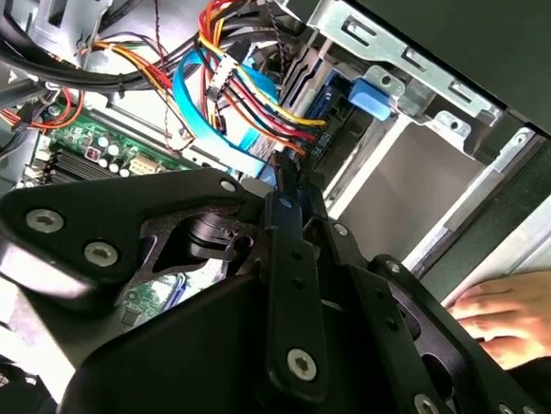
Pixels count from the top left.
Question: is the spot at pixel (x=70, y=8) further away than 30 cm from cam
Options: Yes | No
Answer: No

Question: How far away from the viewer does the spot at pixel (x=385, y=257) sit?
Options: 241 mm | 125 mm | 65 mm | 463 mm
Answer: 125 mm

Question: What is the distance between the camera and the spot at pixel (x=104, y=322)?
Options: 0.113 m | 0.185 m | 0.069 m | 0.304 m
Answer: 0.069 m

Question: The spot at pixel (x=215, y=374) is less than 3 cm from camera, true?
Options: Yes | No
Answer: No

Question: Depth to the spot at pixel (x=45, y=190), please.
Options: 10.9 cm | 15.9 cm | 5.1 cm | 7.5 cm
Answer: 7.5 cm

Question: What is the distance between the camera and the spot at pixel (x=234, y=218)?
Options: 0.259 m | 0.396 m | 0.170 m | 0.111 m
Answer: 0.111 m

